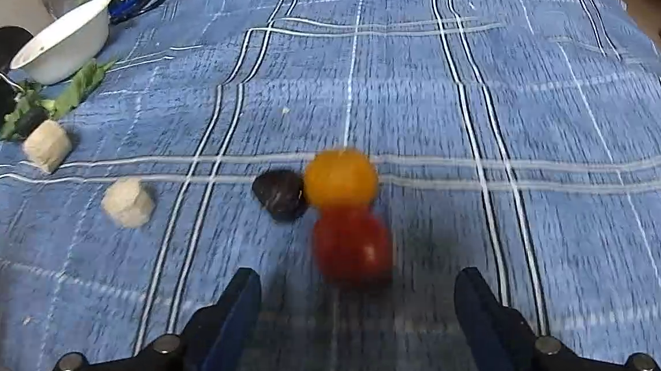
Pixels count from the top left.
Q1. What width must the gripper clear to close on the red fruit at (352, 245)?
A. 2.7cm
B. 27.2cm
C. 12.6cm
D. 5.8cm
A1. A. 2.7cm

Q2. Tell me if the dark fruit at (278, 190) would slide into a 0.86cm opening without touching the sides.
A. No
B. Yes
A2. A. No

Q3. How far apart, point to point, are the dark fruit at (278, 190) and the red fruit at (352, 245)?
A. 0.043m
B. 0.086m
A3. A. 0.043m

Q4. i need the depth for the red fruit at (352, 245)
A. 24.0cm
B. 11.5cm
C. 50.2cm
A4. B. 11.5cm

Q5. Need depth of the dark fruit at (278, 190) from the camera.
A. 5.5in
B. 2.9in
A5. A. 5.5in

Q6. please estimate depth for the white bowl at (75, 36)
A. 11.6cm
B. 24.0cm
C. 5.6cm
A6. B. 24.0cm

